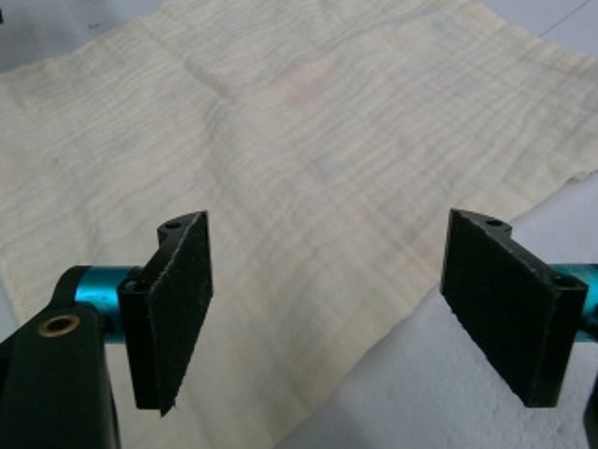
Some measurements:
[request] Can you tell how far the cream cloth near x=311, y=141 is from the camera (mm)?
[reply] 201mm.
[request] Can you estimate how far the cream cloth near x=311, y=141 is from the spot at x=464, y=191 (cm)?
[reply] 7.5cm.
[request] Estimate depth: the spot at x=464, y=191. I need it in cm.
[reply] 17.2cm.
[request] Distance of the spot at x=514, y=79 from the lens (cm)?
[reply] 20.9cm.
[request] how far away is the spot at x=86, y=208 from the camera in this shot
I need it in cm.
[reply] 19.6cm.
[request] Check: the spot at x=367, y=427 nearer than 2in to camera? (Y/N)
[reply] N.
